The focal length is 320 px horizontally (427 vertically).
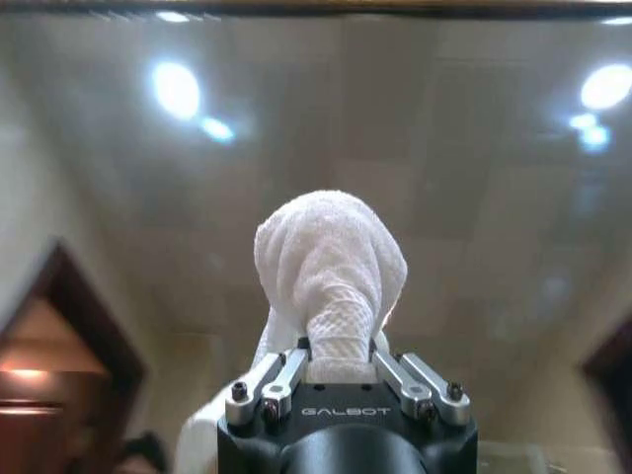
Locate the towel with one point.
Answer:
(331, 267)

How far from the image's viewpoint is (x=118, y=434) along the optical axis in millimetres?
1296
